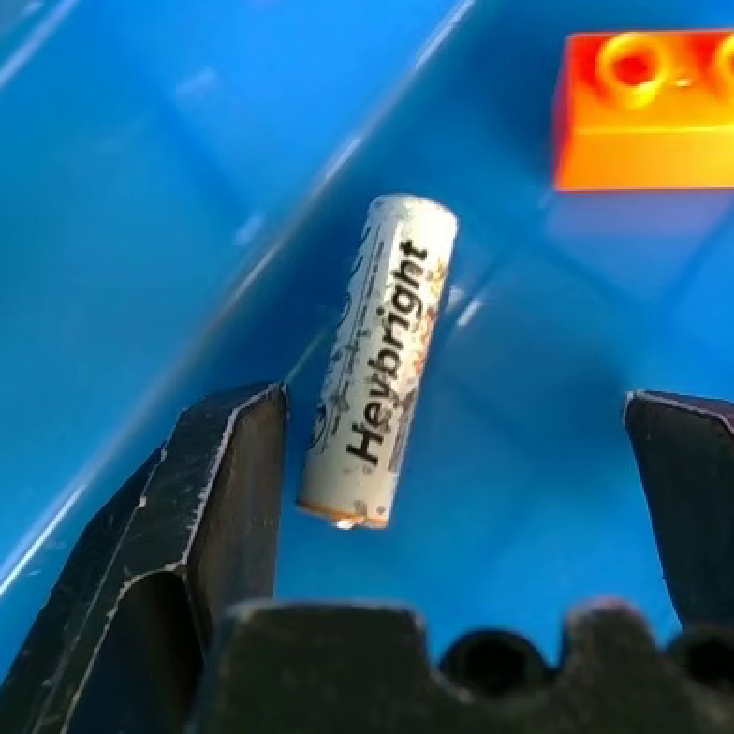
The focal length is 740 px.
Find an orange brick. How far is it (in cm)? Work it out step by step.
Location: (678, 107)
Edge pixels: (677, 30), (680, 189)
Apparent size = sqrt((680 - 677)^2 + (189 - 30)^2) = 159 px
Real size ≈ 2.4 cm
Depth = focal length * real size / apparent size = 740 * 2.4 / 159 = 11.2 cm
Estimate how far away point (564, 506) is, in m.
0.113
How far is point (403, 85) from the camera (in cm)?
12.7
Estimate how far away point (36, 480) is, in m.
0.111
